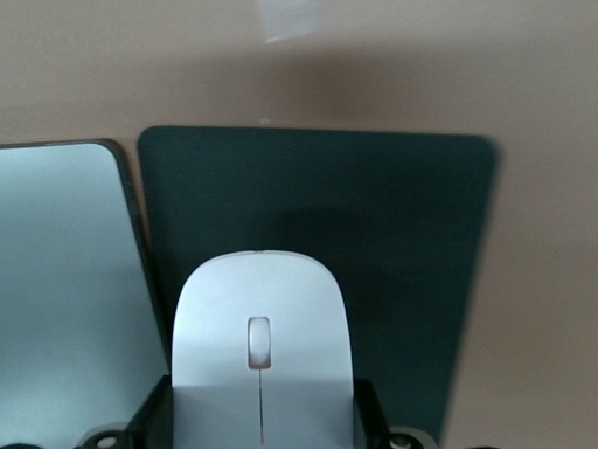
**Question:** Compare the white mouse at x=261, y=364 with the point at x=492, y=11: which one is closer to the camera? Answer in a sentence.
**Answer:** Pretty sure it's the white mouse at x=261, y=364.

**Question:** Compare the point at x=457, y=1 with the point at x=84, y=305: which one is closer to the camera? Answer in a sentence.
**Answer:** Pretty sure it's the point at x=457, y=1.

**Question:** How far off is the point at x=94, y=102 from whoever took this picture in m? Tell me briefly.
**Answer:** Around 0.204 m.

